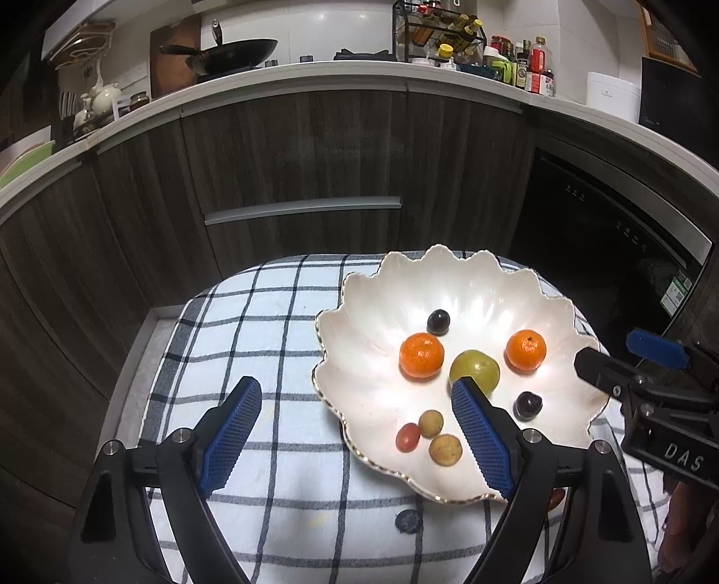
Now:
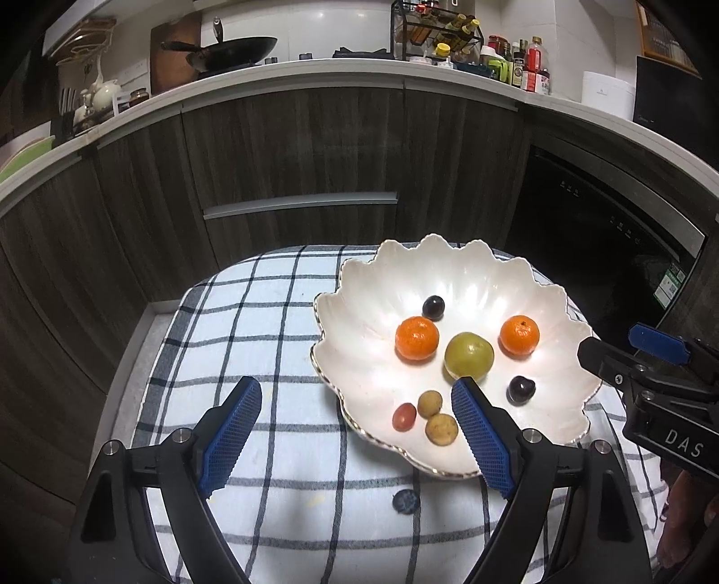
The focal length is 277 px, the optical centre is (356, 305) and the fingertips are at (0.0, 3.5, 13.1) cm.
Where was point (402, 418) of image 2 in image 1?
[406, 439]
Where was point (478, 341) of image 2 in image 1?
[484, 359]
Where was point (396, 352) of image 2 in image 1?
[400, 369]
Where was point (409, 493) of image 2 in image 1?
[412, 514]
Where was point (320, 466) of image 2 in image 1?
[322, 485]
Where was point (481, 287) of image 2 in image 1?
[487, 300]
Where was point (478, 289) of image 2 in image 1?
[484, 302]
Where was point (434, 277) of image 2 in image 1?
[439, 290]
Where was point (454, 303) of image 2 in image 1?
[460, 317]
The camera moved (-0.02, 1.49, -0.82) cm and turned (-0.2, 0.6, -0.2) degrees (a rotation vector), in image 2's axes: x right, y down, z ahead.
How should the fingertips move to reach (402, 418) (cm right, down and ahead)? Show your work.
Same point in image 1: (406, 439)
Lens distortion: too large to triangulate
Estimated depth ≈ 20.7 cm
Right of the camera ≈ 3.7 cm
Down from the camera ≈ 9.1 cm
Offset = (right, down, depth) − fingertips = (3.7, 9.1, 20.7) − (0.0, 3.5, 13.1) = (3.7, 5.6, 7.6) cm
Is that point where the fingertips would close? no
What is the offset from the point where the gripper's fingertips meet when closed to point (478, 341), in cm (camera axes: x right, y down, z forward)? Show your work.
Same point in image 1: (484, 359)
Lens distortion: too large to triangulate
Estimated depth ≈ 22.8 cm
Right of the camera ≈ 10.8 cm
Down from the camera ≈ 3.2 cm
Offset = (right, down, depth) − fingertips = (10.8, 3.2, 22.8) − (0.0, 3.5, 13.1) = (10.8, -0.3, 9.7) cm
Is that point where the fingertips would close? no
